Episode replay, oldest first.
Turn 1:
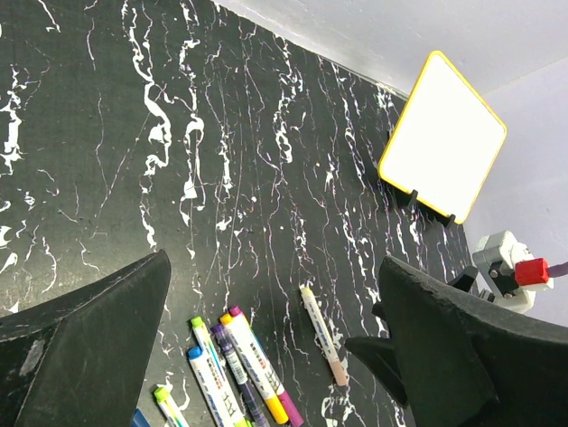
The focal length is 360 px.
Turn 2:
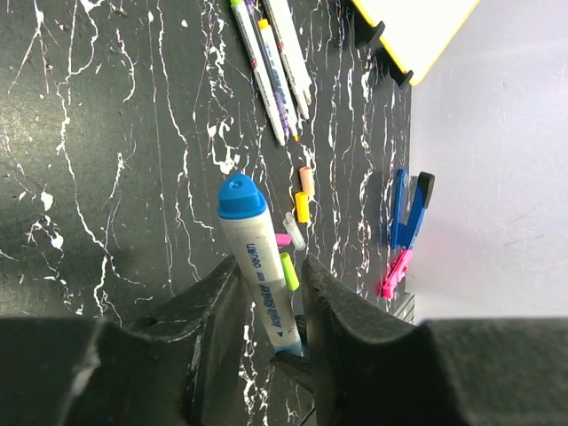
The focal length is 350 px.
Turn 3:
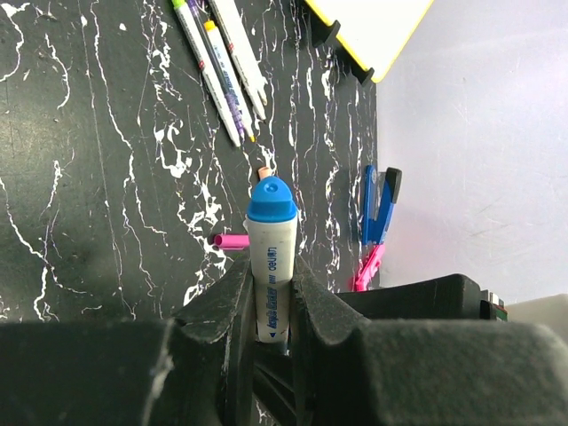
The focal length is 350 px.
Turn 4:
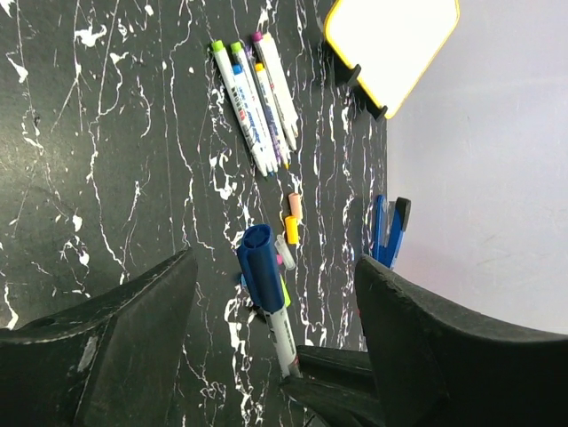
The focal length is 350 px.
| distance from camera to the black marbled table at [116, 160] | 22.1 centimetres. |
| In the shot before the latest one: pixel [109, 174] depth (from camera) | 22.8 centimetres. |
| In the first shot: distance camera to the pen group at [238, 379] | 32.3 centimetres. |
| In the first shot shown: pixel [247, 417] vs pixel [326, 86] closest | Pixel [247, 417]. |
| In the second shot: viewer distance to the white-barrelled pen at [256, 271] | 11.4 centimetres. |
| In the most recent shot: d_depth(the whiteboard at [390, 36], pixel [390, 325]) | 40.3 centimetres. |
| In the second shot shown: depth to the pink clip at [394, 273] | 64.8 centimetres. |
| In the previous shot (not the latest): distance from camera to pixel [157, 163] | 26.0 centimetres. |
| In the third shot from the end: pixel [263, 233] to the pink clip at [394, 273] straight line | 60.3 centimetres. |
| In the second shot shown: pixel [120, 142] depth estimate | 20.5 centimetres. |
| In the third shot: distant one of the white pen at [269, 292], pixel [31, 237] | Pixel [31, 237]. |
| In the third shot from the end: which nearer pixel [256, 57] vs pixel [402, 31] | Pixel [256, 57]. |
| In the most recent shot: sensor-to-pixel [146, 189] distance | 24.2 centimetres. |
